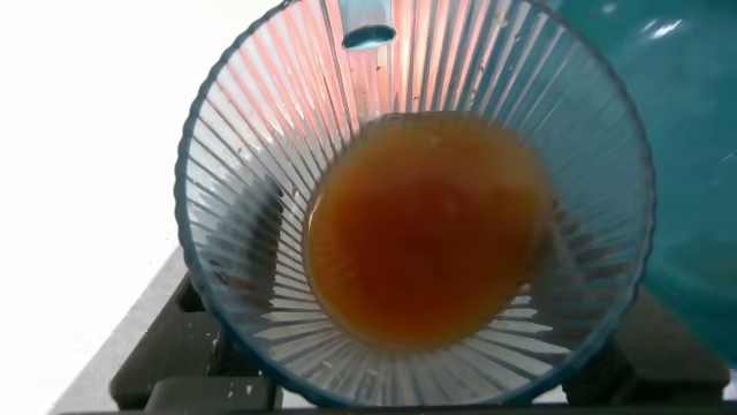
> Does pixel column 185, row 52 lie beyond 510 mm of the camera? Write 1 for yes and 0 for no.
0
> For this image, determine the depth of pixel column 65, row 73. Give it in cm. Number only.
27.8
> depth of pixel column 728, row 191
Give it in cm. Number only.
21.1
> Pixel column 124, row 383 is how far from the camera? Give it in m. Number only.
0.063
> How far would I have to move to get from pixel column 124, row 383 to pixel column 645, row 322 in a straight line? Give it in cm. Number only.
9.7
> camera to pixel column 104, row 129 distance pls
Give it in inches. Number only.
12.6
